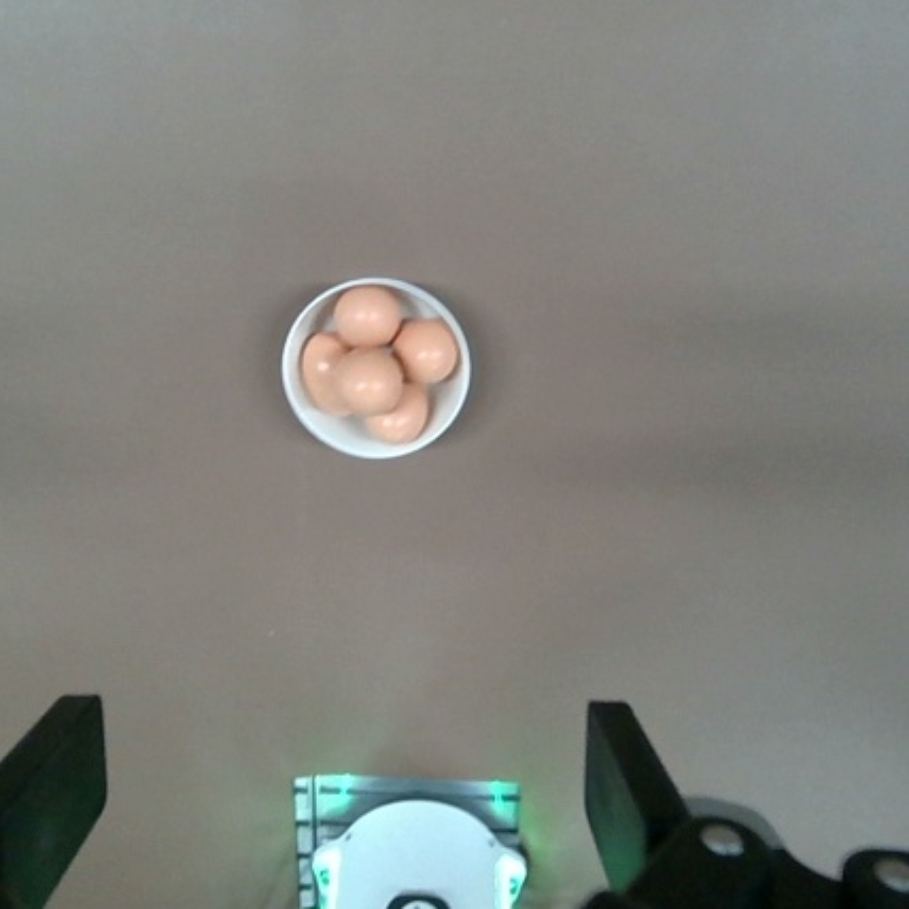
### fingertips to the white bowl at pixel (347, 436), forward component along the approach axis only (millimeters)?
393 mm

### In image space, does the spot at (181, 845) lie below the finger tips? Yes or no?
Yes

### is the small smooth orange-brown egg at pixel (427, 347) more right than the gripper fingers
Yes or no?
Yes

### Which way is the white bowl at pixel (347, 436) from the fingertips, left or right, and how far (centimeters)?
2.5 cm left

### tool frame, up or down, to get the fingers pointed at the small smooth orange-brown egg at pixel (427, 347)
Up

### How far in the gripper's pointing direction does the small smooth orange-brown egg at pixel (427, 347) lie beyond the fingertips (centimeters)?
36.2 cm

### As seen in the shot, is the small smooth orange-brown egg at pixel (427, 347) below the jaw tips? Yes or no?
No

